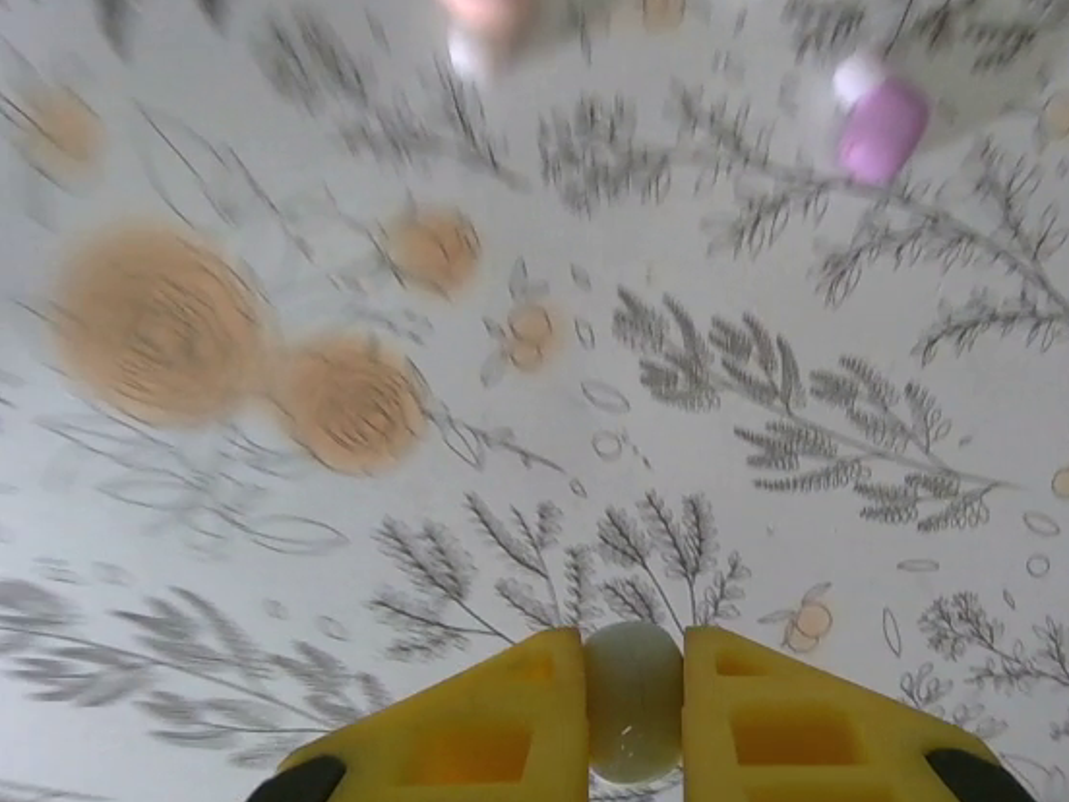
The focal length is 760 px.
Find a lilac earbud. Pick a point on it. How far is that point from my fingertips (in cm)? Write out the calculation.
Where the fingertips would meet: pixel (632, 671), depth ~ 9.3 cm
Lilac earbud: pixel (891, 111), depth ~ 15.5 cm
Forward = object depth - fingertip depth = 15.5 - 9.3 = 6.2 cm
Right of the fingertips ~ 5.4 cm
Down from the fingertips ~ -9.1 cm
Total distance = sqrt(forward**2 + right**2 + down**2) = sqrt(6.2**2 + 5.4**2 + (-9.1)**2) = 12.3 cm
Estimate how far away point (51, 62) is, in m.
0.144
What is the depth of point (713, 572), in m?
0.181
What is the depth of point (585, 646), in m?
0.087
